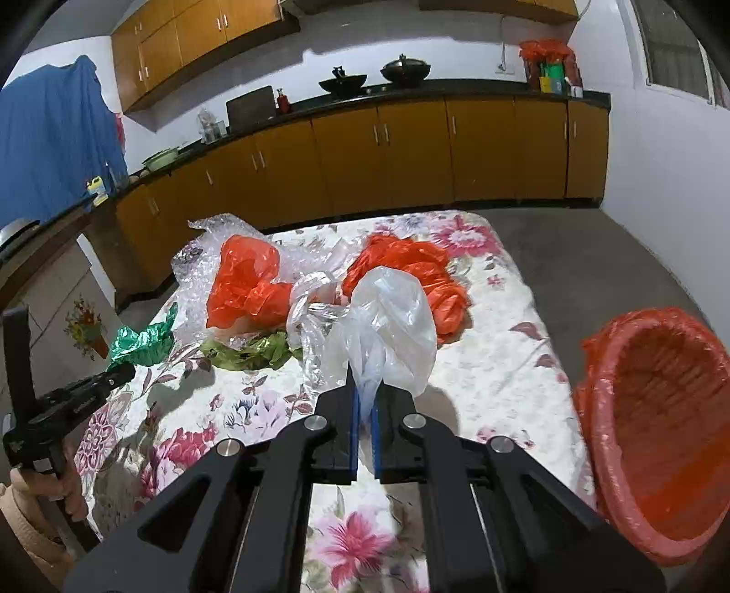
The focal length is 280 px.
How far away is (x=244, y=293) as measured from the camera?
0.846 feet

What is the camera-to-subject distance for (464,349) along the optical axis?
0.781 ft

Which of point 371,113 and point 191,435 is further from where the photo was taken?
point 371,113

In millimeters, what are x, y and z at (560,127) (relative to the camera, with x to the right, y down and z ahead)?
(1185, -1026, 1156)

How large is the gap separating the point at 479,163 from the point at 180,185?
6.628 feet

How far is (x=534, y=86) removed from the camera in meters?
1.317

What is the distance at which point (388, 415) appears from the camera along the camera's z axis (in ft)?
0.282

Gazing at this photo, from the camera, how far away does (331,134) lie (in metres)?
1.403

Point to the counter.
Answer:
(498, 86)

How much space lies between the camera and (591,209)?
4.732ft

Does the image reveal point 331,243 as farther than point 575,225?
No

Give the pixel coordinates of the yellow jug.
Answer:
(98, 191)

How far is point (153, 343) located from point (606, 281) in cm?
147.5

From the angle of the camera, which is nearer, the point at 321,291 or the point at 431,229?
the point at 321,291

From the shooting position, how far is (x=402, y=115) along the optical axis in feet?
4.269

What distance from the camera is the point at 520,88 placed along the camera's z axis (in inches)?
55.87

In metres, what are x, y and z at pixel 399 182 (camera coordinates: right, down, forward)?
(0.208, -0.671, 1.556)

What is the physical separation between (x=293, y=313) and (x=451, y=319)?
0.146 metres

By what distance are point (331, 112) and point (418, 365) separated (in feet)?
5.299
